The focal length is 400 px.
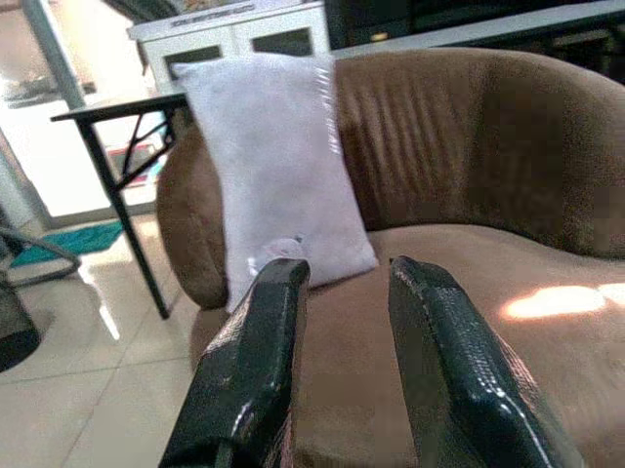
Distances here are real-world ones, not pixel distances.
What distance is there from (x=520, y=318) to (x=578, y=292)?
11.4 cm

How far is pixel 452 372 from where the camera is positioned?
60mm

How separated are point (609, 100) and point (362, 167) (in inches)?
16.98

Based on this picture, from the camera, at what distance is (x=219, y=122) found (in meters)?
0.618

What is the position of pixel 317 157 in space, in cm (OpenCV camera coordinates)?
(0.1, -12.5, 63.6)

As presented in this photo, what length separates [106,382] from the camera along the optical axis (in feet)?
3.627

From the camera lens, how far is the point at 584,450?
1.442 feet

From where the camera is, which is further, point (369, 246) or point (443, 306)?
point (369, 246)

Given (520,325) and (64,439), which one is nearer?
(520,325)

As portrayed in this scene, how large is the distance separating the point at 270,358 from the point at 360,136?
31.71 inches

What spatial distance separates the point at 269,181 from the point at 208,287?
219 mm

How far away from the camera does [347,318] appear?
593mm

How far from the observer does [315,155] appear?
0.634 meters

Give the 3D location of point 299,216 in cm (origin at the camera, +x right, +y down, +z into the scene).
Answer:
(-2.8, -2.8, 61.8)

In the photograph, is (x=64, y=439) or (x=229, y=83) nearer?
(x=229, y=83)

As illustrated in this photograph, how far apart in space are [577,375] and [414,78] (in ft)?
2.024

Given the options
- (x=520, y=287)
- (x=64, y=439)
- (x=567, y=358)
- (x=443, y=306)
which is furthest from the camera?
(x=64, y=439)

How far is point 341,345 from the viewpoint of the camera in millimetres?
552

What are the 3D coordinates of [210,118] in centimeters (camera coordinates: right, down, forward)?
(-16.8, -18.4, 62.2)

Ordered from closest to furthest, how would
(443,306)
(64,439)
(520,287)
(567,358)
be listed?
1. (443,306)
2. (567,358)
3. (520,287)
4. (64,439)

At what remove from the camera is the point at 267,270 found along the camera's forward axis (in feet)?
0.285

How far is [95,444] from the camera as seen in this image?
93.4 cm

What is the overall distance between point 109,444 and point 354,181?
0.833m
